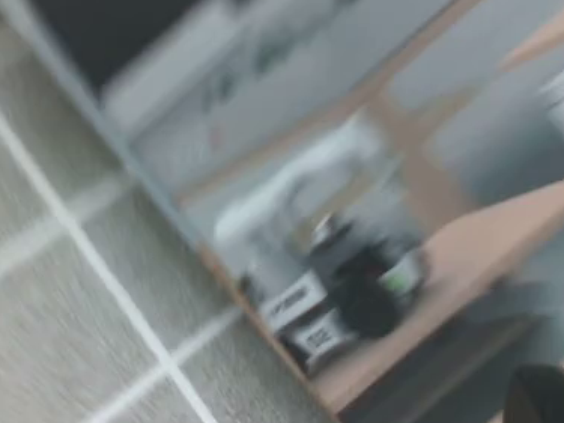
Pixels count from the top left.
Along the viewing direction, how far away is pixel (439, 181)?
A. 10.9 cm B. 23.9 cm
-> B. 23.9 cm
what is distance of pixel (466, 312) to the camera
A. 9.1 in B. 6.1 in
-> A. 9.1 in
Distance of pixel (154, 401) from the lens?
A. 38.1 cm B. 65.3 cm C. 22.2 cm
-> C. 22.2 cm
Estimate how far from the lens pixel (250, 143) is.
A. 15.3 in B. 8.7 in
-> B. 8.7 in
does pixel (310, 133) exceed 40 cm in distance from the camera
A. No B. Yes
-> A. No
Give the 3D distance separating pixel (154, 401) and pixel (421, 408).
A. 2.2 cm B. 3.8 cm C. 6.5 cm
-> C. 6.5 cm
